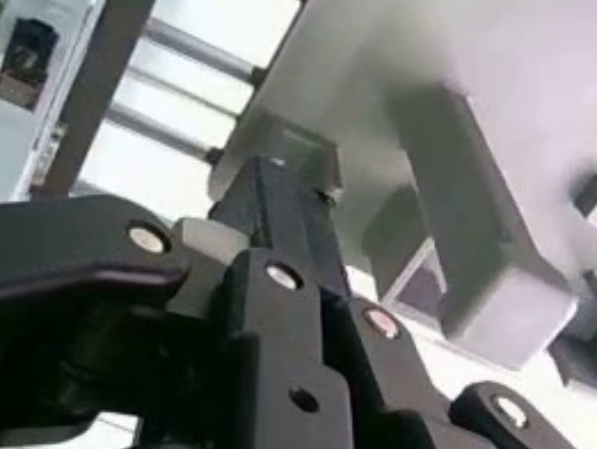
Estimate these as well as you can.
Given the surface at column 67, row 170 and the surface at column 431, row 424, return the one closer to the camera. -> the surface at column 431, row 424
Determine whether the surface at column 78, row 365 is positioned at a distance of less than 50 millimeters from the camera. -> no
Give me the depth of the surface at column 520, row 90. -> 371 millimeters
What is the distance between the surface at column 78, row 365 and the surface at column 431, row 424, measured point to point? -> 42 millimeters
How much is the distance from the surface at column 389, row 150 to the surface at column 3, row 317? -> 300 millimeters
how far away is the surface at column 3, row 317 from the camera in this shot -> 94 millimeters
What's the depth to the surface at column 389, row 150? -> 383 millimeters
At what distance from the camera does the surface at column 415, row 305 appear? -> 379 millimeters
